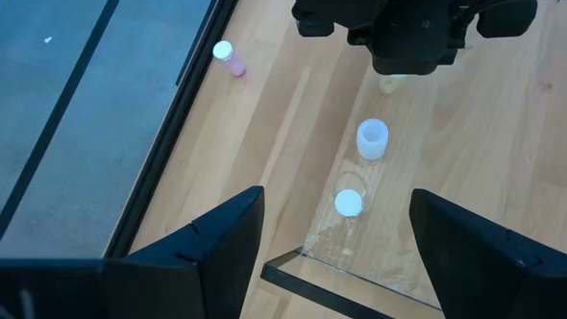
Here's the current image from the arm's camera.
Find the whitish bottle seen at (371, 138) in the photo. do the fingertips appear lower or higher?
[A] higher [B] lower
B
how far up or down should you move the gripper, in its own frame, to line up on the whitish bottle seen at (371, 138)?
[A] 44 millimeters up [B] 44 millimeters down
B
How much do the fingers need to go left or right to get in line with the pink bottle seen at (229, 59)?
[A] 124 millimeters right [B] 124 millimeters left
B
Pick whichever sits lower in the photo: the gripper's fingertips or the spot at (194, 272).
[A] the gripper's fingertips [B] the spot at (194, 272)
B
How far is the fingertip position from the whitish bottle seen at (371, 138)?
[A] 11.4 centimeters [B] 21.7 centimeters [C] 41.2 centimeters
B
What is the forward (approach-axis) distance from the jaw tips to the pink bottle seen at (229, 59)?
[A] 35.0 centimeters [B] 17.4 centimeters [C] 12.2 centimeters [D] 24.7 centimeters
A
